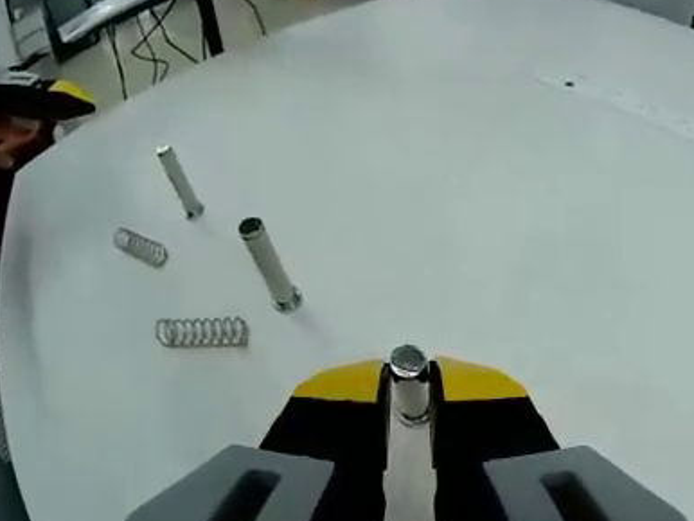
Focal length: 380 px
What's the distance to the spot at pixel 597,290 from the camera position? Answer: I'd say 17.3 cm.
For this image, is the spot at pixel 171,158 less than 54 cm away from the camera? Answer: Yes
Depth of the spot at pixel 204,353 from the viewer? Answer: Roughly 19.2 cm.
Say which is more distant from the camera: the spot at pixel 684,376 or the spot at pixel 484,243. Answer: The spot at pixel 484,243 sits farther back.
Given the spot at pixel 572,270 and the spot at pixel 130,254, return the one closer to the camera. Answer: Going with the spot at pixel 572,270.
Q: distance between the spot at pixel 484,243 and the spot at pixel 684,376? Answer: Straight line: 13.9 cm.
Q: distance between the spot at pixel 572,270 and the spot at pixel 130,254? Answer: Just about 29.3 cm.
